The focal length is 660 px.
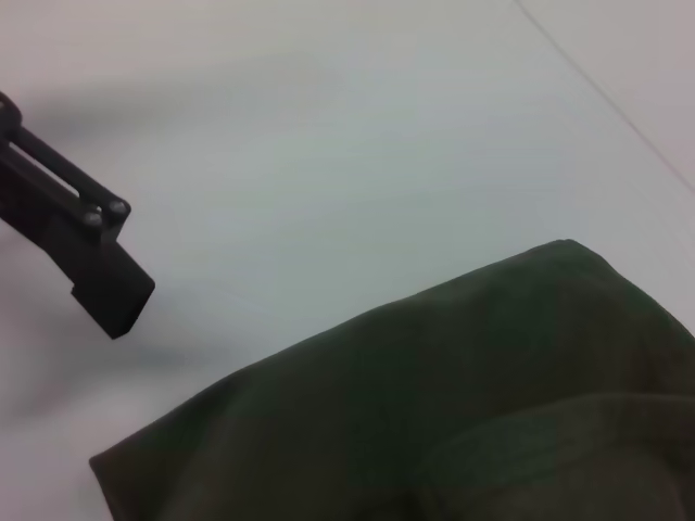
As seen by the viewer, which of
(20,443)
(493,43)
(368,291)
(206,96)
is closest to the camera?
(20,443)

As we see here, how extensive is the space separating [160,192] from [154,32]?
0.14 meters

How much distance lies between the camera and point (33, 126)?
355 millimetres

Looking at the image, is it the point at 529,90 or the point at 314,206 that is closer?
the point at 314,206

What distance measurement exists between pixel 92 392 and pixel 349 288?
0.393 ft

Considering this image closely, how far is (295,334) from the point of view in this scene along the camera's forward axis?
29.2 centimetres

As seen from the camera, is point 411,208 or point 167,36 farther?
point 167,36

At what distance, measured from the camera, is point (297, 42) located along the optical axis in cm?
44.0

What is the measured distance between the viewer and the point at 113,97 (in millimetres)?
381

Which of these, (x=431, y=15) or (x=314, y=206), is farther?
(x=431, y=15)

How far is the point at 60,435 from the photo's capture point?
249 mm

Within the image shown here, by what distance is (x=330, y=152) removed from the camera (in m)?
0.37

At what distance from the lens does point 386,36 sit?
459mm

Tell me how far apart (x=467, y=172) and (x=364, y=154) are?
6.1 cm

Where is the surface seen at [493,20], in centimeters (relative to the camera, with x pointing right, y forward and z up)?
(10.4, 49.4, 18.0)

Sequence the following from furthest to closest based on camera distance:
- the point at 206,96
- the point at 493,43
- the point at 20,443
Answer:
the point at 493,43
the point at 206,96
the point at 20,443

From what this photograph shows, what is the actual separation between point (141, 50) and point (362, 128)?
0.483 feet

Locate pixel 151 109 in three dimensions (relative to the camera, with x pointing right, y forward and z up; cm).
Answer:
(-11.6, 38.0, 8.7)

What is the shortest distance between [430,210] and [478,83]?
13.0 centimetres

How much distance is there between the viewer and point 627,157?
413 millimetres

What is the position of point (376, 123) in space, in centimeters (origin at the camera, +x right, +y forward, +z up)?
(1.3, 39.9, 8.4)

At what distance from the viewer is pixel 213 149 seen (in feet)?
1.18

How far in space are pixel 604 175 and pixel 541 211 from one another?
5.9cm
